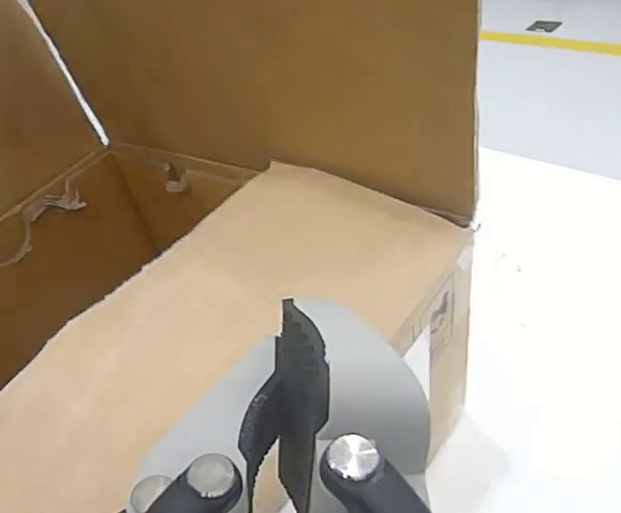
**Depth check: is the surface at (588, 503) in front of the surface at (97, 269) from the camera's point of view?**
yes

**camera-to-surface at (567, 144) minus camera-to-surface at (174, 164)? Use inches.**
53.6

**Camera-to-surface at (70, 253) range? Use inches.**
15.7

